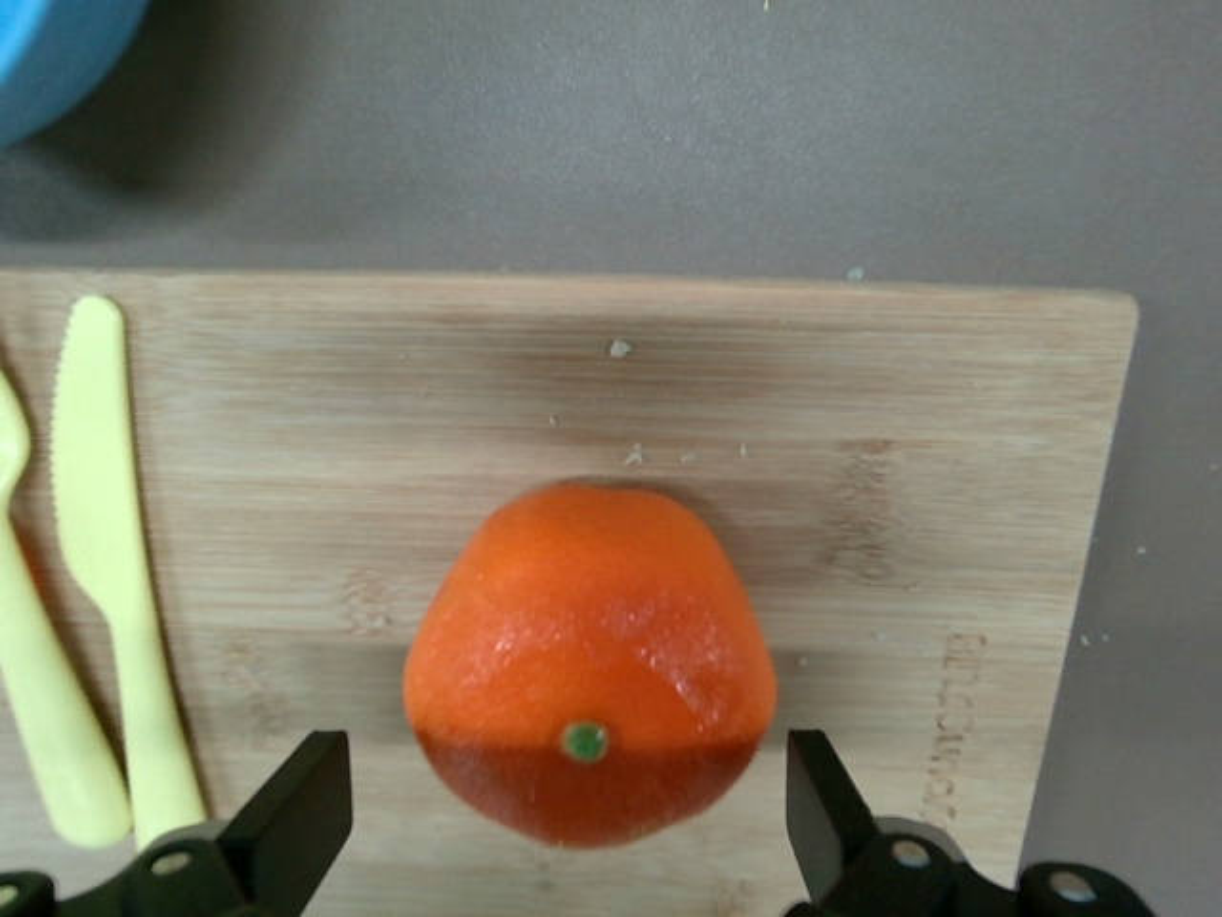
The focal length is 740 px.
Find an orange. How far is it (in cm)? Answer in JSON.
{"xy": [587, 688], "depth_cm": 12.9}
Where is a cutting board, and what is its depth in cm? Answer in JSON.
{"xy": [571, 478], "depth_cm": 17.8}
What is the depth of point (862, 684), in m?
0.19
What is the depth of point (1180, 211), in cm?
16.8
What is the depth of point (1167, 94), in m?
0.16
